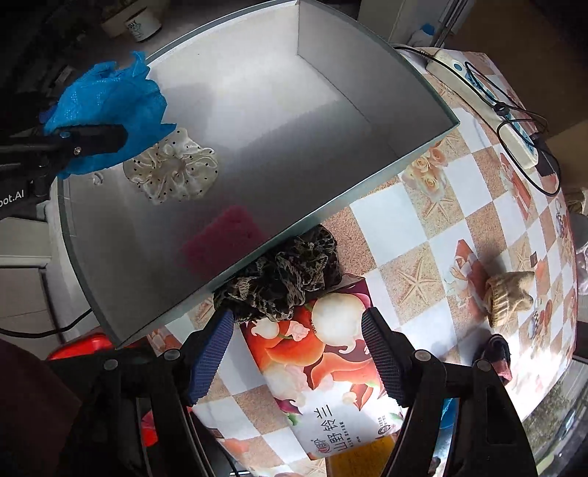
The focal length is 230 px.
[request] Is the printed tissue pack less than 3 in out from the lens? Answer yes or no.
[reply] no
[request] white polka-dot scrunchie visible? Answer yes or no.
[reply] yes
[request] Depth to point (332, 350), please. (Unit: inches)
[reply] The camera is separated from point (332, 350) by 5.5 in.
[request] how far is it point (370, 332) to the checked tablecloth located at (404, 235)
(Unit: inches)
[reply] Point (370, 332) and the checked tablecloth located at (404, 235) are 5.5 in apart.
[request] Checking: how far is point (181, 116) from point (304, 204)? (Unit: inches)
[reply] Point (181, 116) and point (304, 204) sit about 7.3 in from each other.
